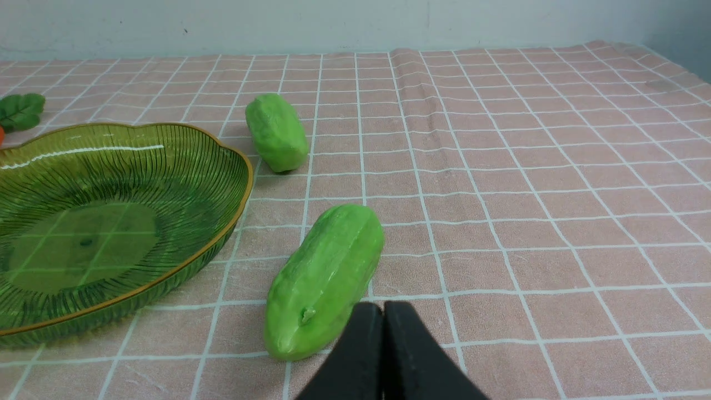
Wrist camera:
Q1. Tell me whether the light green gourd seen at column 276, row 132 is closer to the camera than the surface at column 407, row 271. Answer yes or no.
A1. No.

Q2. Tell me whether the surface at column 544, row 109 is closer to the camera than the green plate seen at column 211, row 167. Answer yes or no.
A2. No.

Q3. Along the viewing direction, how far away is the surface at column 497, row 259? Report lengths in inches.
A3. 14.1 in.

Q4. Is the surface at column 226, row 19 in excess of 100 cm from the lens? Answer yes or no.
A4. No.

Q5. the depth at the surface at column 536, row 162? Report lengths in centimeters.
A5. 47.2 cm.

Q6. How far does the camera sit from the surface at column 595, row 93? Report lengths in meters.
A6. 0.603 m.

